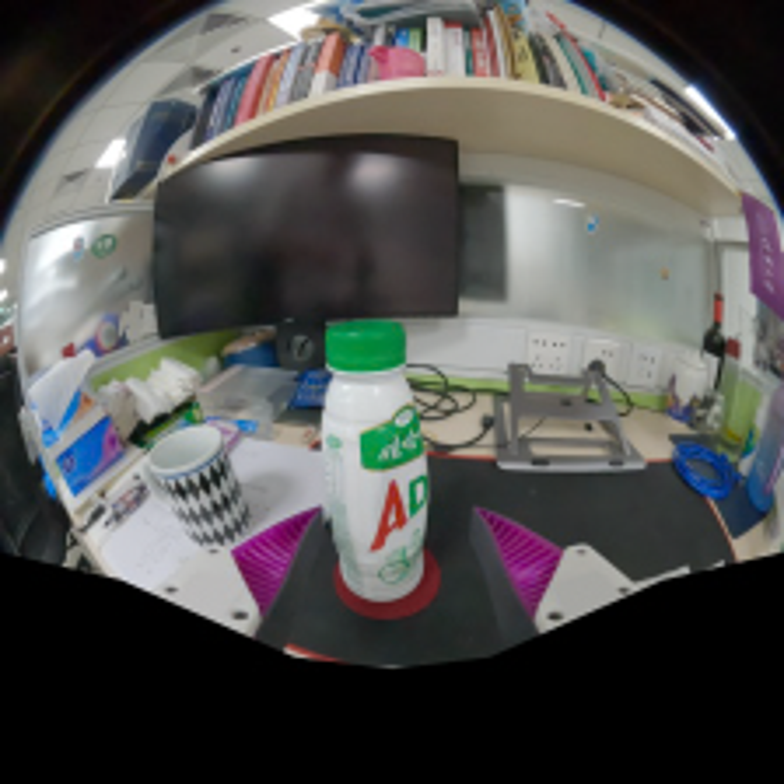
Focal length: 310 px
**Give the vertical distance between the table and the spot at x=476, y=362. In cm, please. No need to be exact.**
6

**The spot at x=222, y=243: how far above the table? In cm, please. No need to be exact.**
31

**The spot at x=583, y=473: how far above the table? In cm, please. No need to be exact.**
0

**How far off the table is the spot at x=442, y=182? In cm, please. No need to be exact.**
38

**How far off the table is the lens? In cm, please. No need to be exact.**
23

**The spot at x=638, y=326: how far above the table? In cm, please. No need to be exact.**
16

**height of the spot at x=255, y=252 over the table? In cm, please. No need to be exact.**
28

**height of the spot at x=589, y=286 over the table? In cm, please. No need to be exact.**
23

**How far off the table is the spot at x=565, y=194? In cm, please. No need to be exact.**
41

